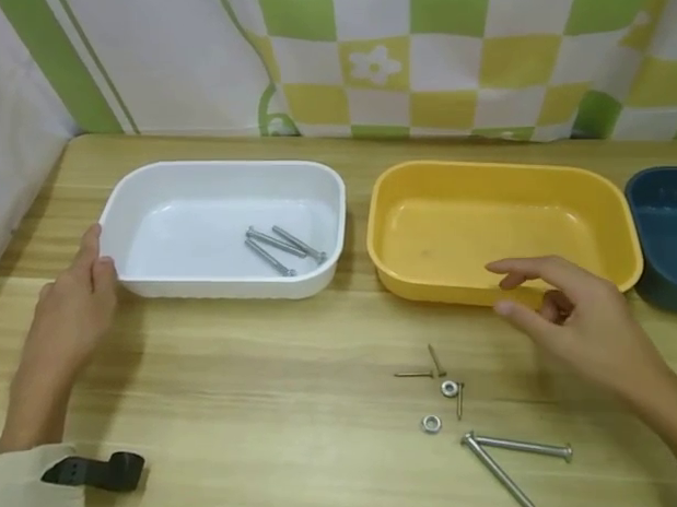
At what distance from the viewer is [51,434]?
16.09 inches

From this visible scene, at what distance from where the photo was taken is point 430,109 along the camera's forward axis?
0.588 meters

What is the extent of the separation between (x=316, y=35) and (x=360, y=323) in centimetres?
31.9

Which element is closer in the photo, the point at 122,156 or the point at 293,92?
the point at 293,92

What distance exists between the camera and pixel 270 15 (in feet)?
1.638

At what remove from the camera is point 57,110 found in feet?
2.241

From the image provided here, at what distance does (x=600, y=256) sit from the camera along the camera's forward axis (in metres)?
0.525

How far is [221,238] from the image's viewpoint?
582 millimetres

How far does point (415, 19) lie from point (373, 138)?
0.202 m

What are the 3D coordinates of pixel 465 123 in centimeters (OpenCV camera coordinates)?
(14.9, -16.8, 60.4)

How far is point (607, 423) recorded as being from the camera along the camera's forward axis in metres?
0.456

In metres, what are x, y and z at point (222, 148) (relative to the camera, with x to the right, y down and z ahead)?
(-0.152, -0.154, 0.685)

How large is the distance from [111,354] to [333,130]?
1.234 ft

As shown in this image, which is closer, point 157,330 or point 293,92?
point 157,330

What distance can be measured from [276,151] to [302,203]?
0.128 meters

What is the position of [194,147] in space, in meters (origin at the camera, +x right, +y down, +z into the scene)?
(-0.191, -0.156, 0.690)

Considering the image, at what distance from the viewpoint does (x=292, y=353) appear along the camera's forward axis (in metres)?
0.505

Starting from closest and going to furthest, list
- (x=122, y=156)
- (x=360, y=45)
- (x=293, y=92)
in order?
(x=360, y=45) < (x=293, y=92) < (x=122, y=156)

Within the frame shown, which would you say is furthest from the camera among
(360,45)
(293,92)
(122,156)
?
(122,156)

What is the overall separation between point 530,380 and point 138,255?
1.386 feet

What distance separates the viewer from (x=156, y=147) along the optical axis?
69.6 centimetres

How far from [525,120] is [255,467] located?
483 millimetres

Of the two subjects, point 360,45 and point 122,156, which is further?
point 122,156
